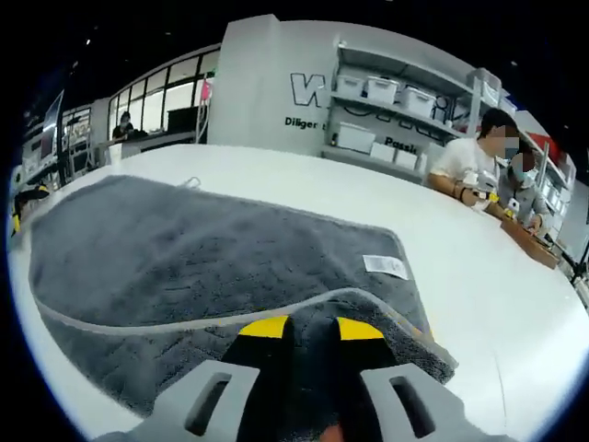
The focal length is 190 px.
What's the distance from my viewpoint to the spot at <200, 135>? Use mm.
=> Looks like 2238 mm.
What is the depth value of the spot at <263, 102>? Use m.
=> About 2.127 m from the camera.
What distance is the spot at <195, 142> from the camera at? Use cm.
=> Approximately 227.5 cm.
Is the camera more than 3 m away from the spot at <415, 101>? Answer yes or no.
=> No
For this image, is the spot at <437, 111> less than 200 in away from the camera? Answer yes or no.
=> Yes
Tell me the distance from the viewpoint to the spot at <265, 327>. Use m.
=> Roughly 0.095 m.
